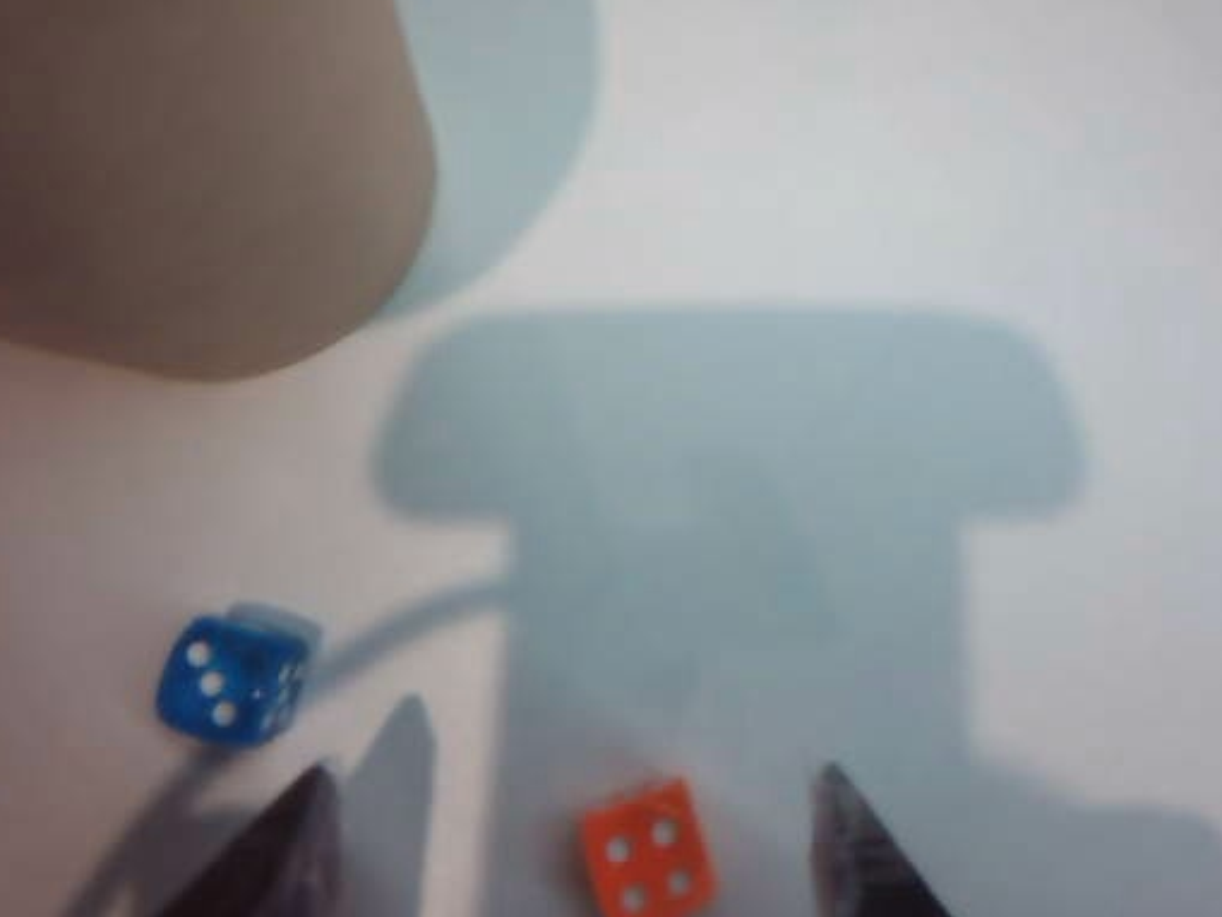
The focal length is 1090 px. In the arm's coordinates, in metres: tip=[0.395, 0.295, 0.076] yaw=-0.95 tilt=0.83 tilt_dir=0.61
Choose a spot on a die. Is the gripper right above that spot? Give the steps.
Die: at (647, 853)
Where the gripper would land: (601, 737)
Gap right in the picture ≈ 0.006 m
Gap up in the picture ≈ -0.010 m
Picture right, in the arm's axes = (cos(yaw), sin(yaw)) = (cos(-0.95), sin(-0.95)) = (0.582, -0.813)
Picture up, in the arm's axes = (-sin(yaw), cos(yaw)) = (0.813, 0.582)
Move = gap right × picture right + gap up × picture up = 0.006 × (0.582, -0.813) + (-0.010) × (0.813, 0.582) = (-0.005, -0.011) m
New position = tip + move = (0.395, 0.295) + (-0.005, -0.011) = (0.390, 0.284) m
Length of the move = √((-0.005)² + (-0.011)²) = 0.012 m
Lined up (within 0.02 m)? 0.012 < 0.02, so yes
